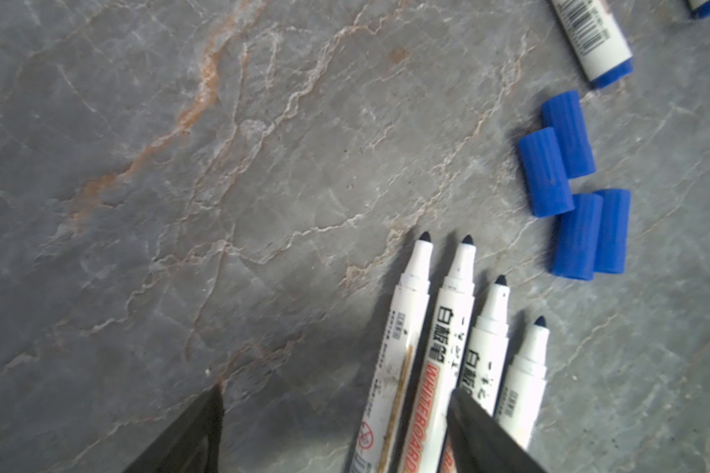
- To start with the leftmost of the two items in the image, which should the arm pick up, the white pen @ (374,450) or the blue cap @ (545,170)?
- The white pen.
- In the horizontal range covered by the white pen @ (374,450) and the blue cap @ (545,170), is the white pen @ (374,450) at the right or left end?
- Left.
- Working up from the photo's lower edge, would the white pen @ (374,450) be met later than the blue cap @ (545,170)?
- No.
